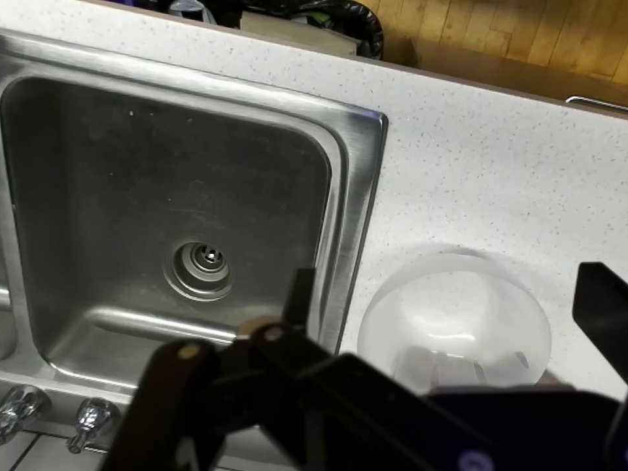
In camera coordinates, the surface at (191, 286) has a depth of 78.6 cm.
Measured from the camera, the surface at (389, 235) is 53.3 cm away.
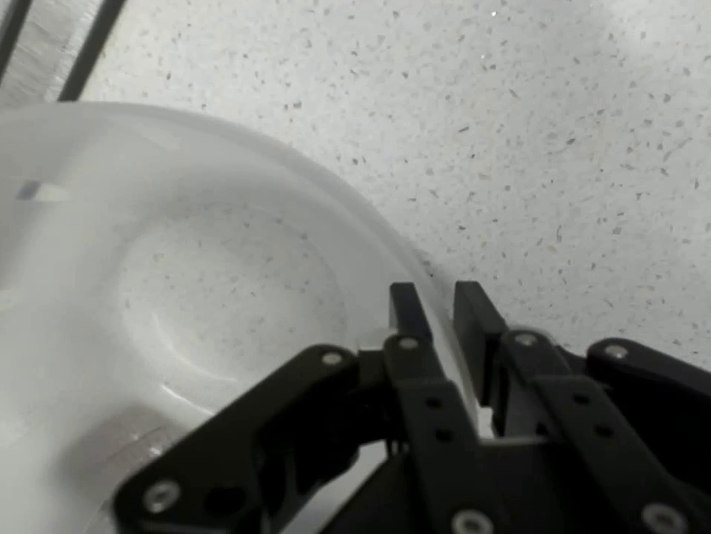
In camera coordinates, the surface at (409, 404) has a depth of 9.5 cm.
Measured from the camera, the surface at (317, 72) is 20.3 cm away.
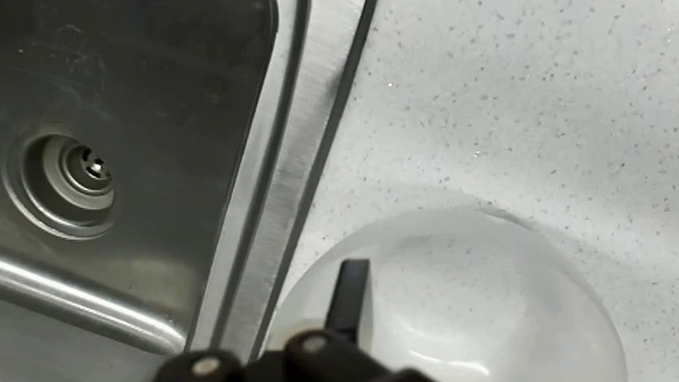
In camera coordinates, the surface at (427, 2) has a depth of 33.3 cm.
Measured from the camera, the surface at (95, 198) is 62.4 cm away.
